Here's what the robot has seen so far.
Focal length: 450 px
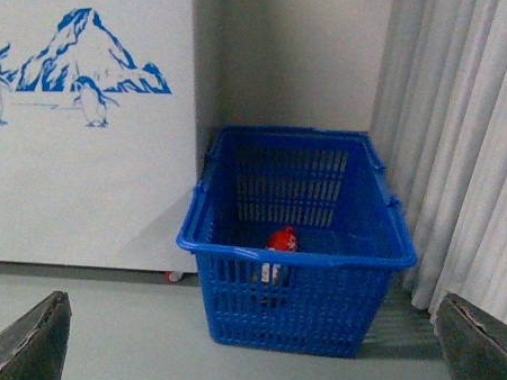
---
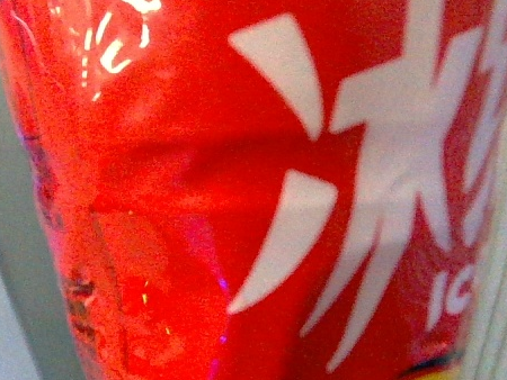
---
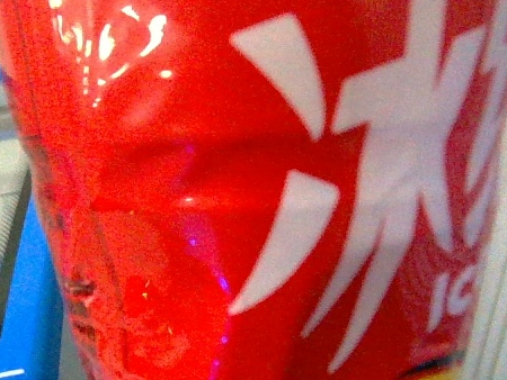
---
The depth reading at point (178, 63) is 2.0 inches.
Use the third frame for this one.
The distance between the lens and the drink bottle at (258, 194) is 2.1 inches.
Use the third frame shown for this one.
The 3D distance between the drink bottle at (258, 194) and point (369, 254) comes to 0.7 inches.
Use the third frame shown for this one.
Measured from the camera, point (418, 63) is 2.3 inches away.
